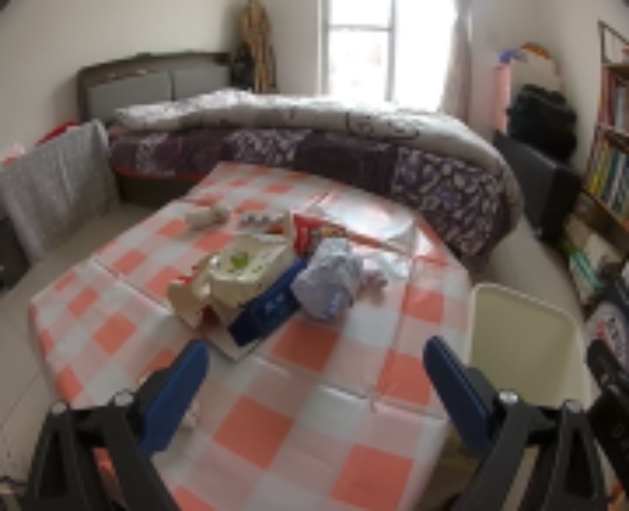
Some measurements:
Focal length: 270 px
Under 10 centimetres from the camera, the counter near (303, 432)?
Nope.
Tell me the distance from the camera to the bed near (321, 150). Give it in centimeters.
66.6 centimetres.
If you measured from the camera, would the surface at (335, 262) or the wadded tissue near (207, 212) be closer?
The surface at (335, 262).
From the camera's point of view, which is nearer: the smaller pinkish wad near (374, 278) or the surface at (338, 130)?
The smaller pinkish wad near (374, 278).
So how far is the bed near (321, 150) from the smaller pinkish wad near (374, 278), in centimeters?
43.9 centimetres.
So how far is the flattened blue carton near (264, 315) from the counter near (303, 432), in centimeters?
13.1 centimetres.
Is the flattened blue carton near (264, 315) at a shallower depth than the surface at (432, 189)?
Yep.
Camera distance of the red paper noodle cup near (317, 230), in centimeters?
38.4 centimetres.
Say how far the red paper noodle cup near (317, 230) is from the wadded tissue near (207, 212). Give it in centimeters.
22.2 centimetres.
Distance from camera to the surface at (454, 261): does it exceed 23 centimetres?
Yep.
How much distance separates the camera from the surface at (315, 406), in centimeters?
22.3 centimetres.
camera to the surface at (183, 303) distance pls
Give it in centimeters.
29.1 centimetres.
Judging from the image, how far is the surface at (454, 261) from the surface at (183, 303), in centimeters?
40.3 centimetres.
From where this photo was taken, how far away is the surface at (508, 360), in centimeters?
37.5 centimetres.
